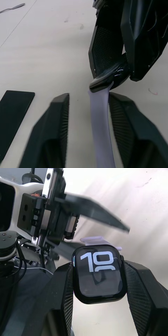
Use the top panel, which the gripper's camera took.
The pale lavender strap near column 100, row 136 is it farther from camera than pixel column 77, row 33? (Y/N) N
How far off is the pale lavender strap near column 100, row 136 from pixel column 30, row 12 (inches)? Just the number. 17.7
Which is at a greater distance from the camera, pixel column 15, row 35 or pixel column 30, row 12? pixel column 30, row 12
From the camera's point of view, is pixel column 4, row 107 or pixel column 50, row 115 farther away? pixel column 4, row 107
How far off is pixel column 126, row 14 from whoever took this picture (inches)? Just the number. 3.0
